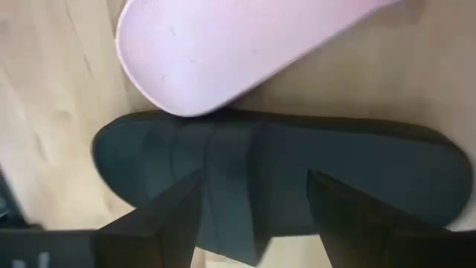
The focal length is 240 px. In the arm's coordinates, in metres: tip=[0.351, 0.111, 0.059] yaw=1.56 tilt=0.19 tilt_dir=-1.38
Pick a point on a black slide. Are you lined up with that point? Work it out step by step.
Black slide: pixel (282, 171)
Where the gripper would land: (264, 150)
Error right in the picture ≈ 0.012 m
Error up in the picture ≈ -0.017 m
Picture right, in the arm's axes = (cos(yaw), sin(yaw)) = (cos(1.56), sin(1.56)) = (0.011, 1.000)
Picture up, in the arm's axes = (-sin(yaw), cos(yaw)) = (-1.000, 0.011)
Move = error right × picture right + error up × picture up = 0.012 × (0.011, 1.000) + (-0.017) × (-1.000, 0.011) = (0.017, 0.012) m
New position = tip + move = (0.351, 0.111) + (0.017, 0.012) = (0.368, 0.123) m
Length of the move = √(0.017² + 0.012²) = 0.021 m
Lined up (within 0.02 m)? 0.021 ≥ 0.02, so no
